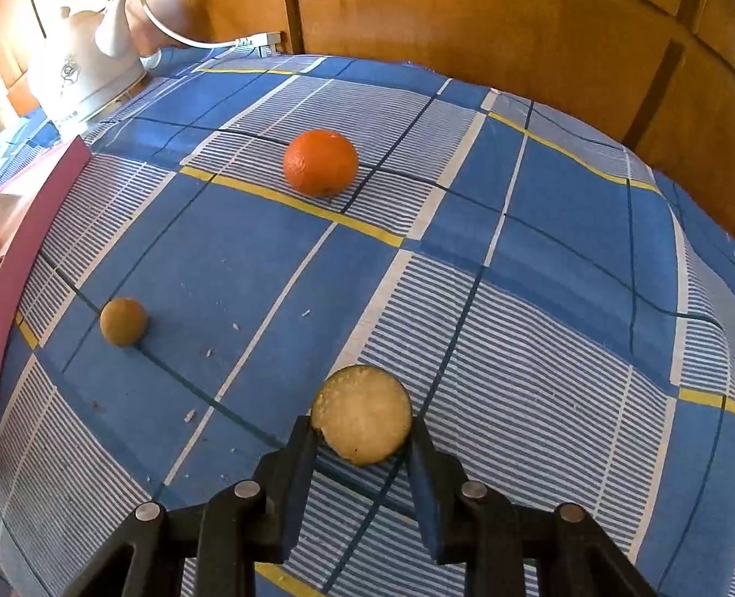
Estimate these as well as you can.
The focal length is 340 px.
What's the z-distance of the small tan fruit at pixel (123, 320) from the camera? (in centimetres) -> It's about 12.2 centimetres away.
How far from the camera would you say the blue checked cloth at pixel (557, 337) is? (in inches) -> I'd say 5.4 inches.
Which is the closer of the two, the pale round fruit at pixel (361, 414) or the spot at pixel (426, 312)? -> I'd say the pale round fruit at pixel (361, 414).
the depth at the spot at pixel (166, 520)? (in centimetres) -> Somewhere near 5.8 centimetres.
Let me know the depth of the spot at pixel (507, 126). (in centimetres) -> Roughly 21.7 centimetres from the viewpoint.
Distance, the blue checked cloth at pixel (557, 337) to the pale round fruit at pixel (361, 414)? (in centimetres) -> approx 10.0 centimetres
